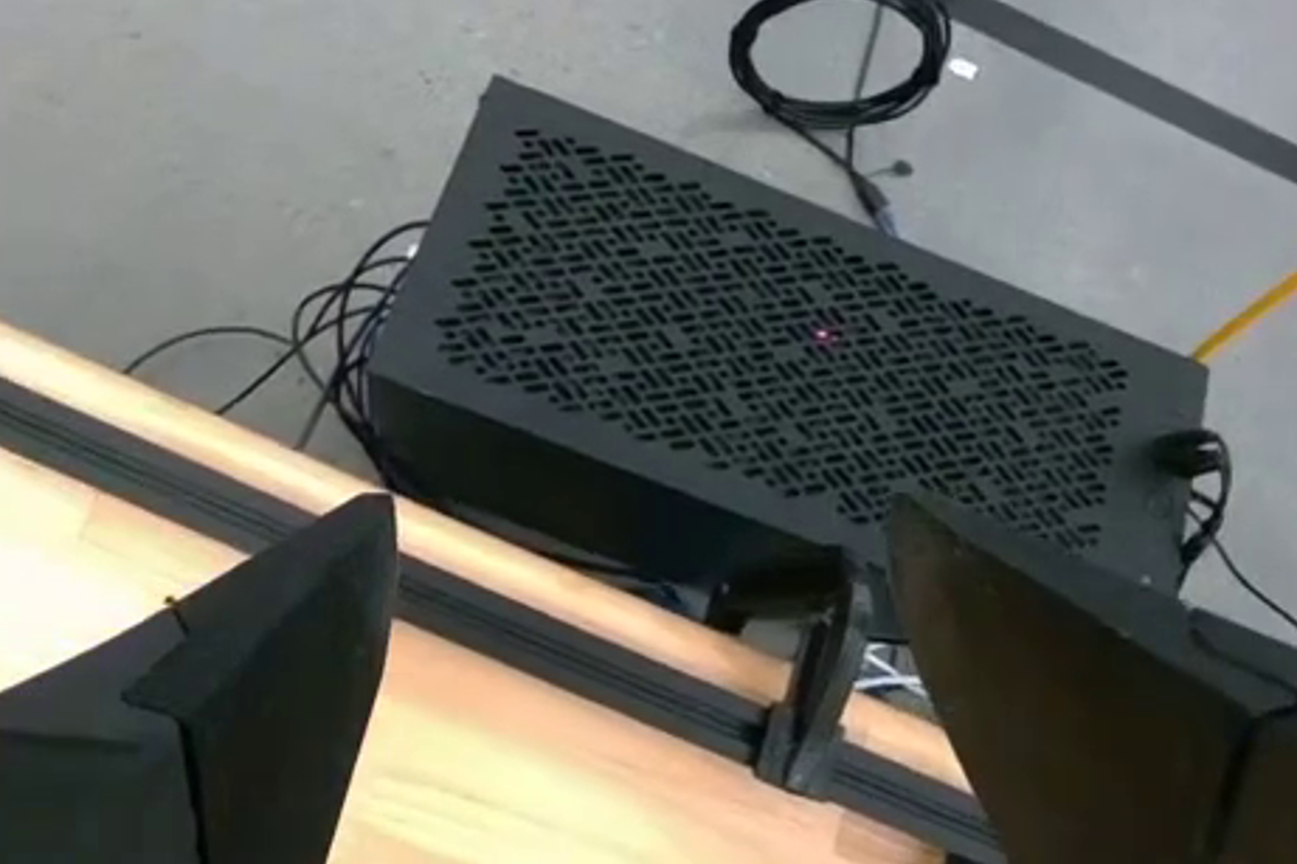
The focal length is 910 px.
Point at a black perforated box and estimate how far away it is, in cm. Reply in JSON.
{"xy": [791, 356], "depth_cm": 65.6}
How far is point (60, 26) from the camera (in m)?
1.247
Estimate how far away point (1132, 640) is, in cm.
6.7
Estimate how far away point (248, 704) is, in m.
0.067
